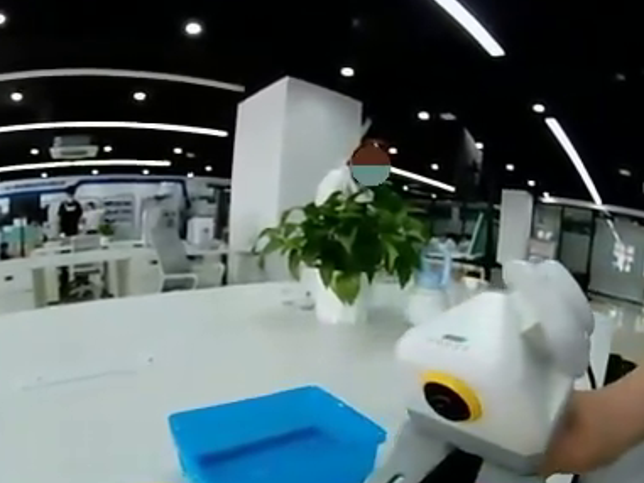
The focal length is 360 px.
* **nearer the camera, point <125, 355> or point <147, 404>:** Point <147, 404>.
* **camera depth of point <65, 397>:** 0.4 meters.
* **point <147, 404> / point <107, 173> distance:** 5.2 meters.
